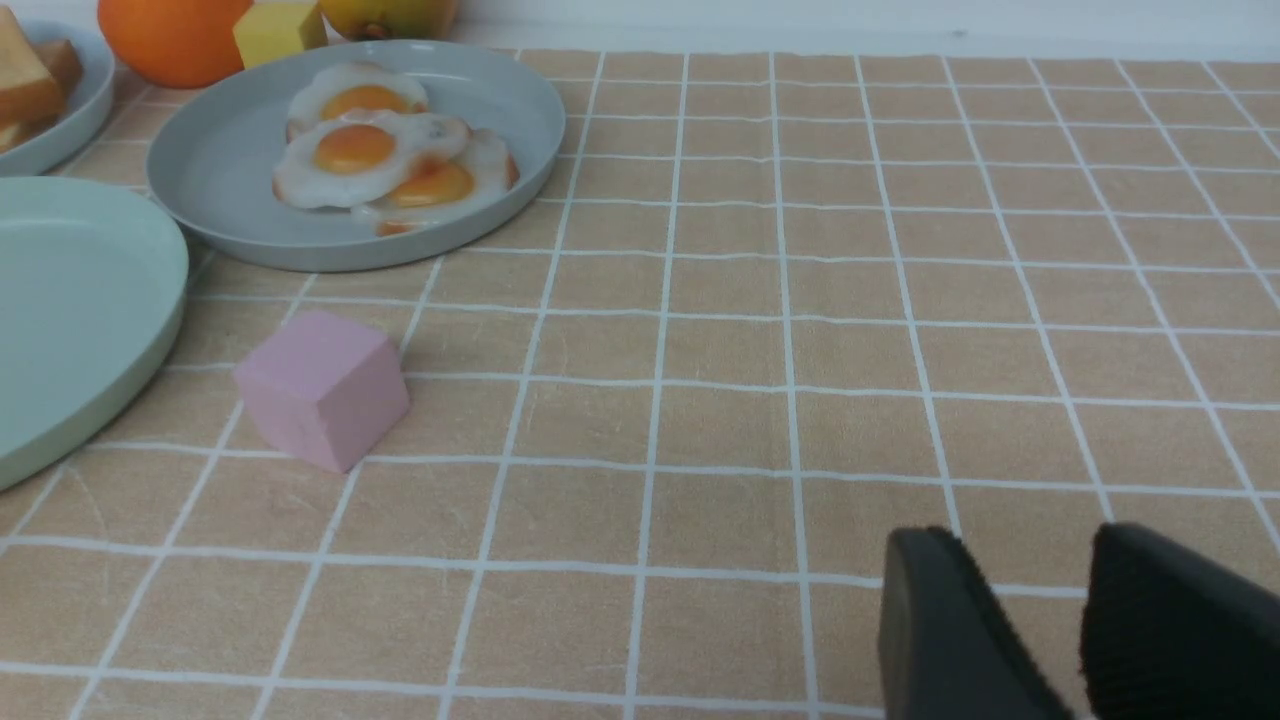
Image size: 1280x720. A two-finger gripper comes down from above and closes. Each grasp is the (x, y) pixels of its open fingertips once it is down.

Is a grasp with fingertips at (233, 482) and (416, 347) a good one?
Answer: Yes

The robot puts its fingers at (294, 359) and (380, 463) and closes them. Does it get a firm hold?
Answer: Yes

